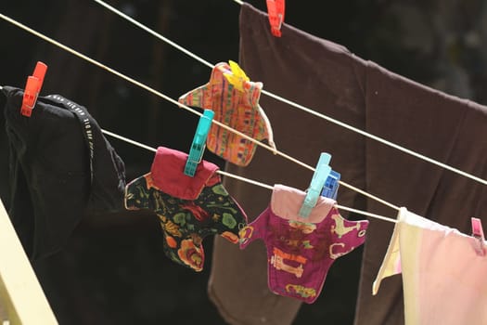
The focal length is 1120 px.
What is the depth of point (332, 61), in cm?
150.1
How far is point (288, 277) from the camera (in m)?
1.433
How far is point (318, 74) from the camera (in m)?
1.530
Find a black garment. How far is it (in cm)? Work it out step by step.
Pixel: (57, 170)
Endpoints: (53, 96), (62, 244)
Span in pixels = sqrt((62 - 53)^2 + (244 - 96)^2) = 148 px
Physical span: about 18.9 cm
Distance from the camera = focal length * physical span / span in pixels = 1120 * 18.9 / 148 = 143.0 cm
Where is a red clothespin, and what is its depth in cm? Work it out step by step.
Pixel: (32, 88)
Endpoints: (23, 115), (42, 62)
Span in pixels = sqrt((42 - 23)^2 + (115 - 62)^2) = 56 px
Physical span: about 6.8 cm
Distance from the camera = focal length * physical span / span in pixels = 1120 * 6.8 / 56 = 136.0 cm
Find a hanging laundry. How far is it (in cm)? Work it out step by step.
Pixel: (301, 241)
Endpoints: (240, 247), (365, 233)
Span in pixels = sqrt((365 - 240)^2 + (247 - 233)^2) = 126 px
Physical span: about 15.7 cm
Distance from the camera = focal length * physical span / span in pixels = 1120 * 15.7 / 126 = 139.6 cm
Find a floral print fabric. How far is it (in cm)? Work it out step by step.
Pixel: (185, 211)
Endpoints: (142, 175), (237, 242)
Span in pixels = sqrt((237 - 142)^2 + (242 - 175)^2) = 116 px
Physical span: about 14.5 cm
Distance from the camera = focal length * physical span / span in pixels = 1120 * 14.5 / 116 = 140.0 cm
